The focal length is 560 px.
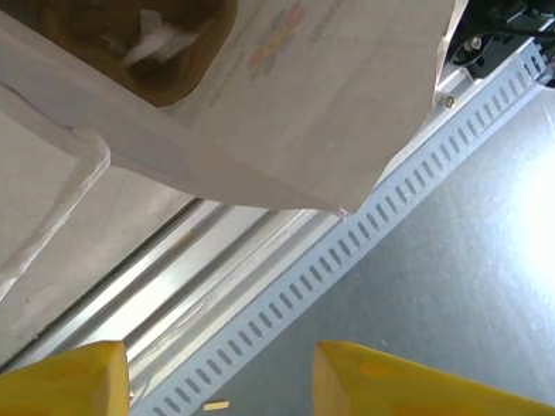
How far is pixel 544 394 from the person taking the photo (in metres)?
0.611

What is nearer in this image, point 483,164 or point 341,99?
point 341,99

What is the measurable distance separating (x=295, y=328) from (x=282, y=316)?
0.057 ft

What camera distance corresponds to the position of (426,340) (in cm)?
53.3

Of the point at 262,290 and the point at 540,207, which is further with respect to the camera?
the point at 540,207

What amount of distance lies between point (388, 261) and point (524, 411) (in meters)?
0.430

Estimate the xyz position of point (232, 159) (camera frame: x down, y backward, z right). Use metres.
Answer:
(-0.019, -0.217, -0.018)

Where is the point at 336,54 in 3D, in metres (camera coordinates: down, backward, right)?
(-0.055, -0.197, 0.021)

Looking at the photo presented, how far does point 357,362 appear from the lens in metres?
0.084

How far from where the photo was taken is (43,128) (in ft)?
0.380

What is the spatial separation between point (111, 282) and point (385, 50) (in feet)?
0.958

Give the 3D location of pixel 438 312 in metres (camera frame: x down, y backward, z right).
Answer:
(0.093, -0.531, 0.144)

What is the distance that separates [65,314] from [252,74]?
24.4 cm

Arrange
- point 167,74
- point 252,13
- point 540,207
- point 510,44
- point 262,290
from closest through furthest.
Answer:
point 252,13 → point 167,74 → point 262,290 → point 510,44 → point 540,207

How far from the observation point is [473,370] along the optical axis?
565 mm

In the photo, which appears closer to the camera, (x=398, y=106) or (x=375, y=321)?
(x=398, y=106)

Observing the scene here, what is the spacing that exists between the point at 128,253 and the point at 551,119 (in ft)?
1.321

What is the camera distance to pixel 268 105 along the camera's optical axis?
22.5cm

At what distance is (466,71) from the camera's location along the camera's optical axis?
48.4cm

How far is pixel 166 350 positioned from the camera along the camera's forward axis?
430 mm

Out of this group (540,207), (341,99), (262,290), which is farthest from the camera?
(540,207)

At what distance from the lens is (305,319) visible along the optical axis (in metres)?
0.476

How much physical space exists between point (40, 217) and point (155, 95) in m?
0.123
